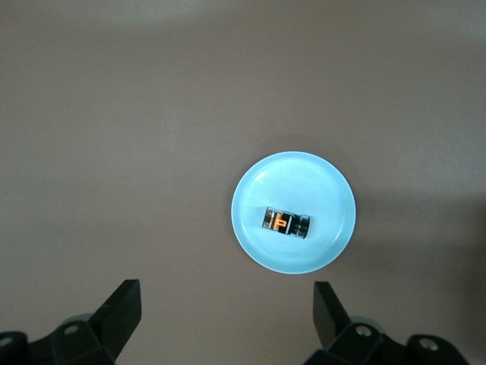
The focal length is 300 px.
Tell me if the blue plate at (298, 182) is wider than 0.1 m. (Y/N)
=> Y
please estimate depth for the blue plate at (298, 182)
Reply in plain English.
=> Seen from the camera, the blue plate at (298, 182) lies at a depth of 0.456 m.
